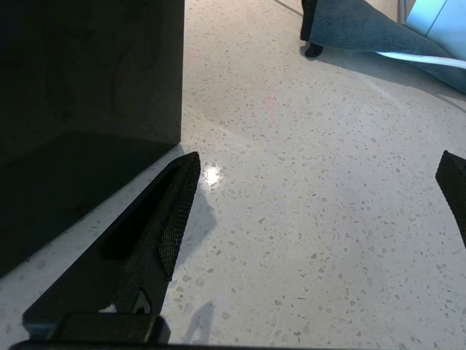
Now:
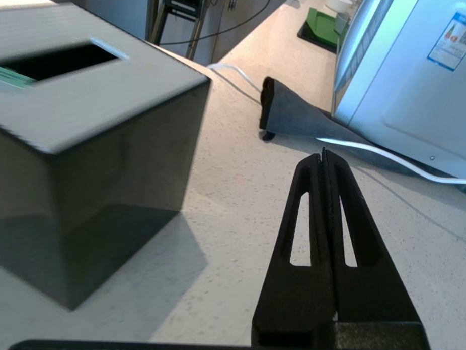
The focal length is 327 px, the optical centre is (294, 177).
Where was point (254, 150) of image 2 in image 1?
[294, 68]
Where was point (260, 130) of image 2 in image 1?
[302, 43]
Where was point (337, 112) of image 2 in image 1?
[410, 17]
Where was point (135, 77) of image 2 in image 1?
out of view
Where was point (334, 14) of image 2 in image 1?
out of view
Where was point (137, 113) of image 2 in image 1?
out of view
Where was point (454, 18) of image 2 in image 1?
out of view
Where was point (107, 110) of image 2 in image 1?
out of view
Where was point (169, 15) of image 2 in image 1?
out of view
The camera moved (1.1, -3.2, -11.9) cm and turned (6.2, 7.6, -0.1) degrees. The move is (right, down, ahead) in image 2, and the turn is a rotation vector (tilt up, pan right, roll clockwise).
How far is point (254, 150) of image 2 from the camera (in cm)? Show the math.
Same point in image 1: (294, 68)
Lens distortion: small
Without the rotation = (294, 68) rotated by (-6.2, -7.6, 0.1) degrees = (251, 105)
Parallax in y = 105 - 150 = -45 px
Pixels from centre = 105 - 177 = -72 px
Depth = (focal length × move down - pixels from centre × move ahead) / parallax = (327 × (-3.2) - (-72) × (-11.9)) / (-45) = (-1046.4 - 856.8) / (-45) = -1903.2 / (-45) = 42.3 cm
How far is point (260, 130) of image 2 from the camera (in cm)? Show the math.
Same point in image 1: (302, 43)
Lens distortion: small
Without the rotation = (302, 43) rotated by (-6.2, -7.6, 0.1) degrees = (259, 82)
Parallax in y = 82 - 130 = -48 px
Pixels from centre = 82 - 177 = -95 px
Depth = (focal length × move down - pixels from centre × move ahead) / parallax = (327 × (-3.2) - (-95) × (-11.9)) / (-48) = (-1046.4 - 1130.5) / (-48) = -2176.9 / (-48) = 45.4 cm
